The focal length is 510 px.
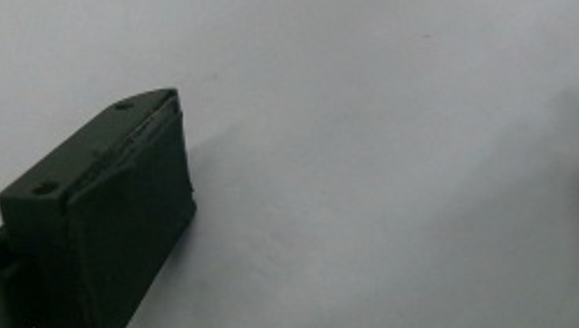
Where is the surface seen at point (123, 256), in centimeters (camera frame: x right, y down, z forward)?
(-2.3, 1.3, 7.7)

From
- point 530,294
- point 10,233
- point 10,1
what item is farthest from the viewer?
point 10,1

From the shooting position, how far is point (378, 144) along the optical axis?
0.107 m

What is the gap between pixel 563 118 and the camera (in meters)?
0.104

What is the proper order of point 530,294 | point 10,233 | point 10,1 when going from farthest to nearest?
point 10,1 > point 530,294 > point 10,233

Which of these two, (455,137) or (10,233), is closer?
(10,233)

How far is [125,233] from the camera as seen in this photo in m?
0.078

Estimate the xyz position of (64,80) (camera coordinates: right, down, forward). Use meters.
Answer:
(-0.050, -0.019, 0.120)

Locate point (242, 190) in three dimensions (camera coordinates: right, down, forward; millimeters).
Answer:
(-9, 5, 107)

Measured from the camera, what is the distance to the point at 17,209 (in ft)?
0.219

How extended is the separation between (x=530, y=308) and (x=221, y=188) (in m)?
0.065

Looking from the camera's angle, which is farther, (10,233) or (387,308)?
(387,308)

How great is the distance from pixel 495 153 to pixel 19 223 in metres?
0.084

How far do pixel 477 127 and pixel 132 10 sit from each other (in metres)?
0.085

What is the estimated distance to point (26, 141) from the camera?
11.6 centimetres

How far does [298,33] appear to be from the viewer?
0.118 metres

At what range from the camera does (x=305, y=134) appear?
10.9 centimetres

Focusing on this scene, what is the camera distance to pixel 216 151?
11.0 centimetres

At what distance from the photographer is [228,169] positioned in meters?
0.108

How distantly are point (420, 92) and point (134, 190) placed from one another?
63mm

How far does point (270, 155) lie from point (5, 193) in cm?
5.1
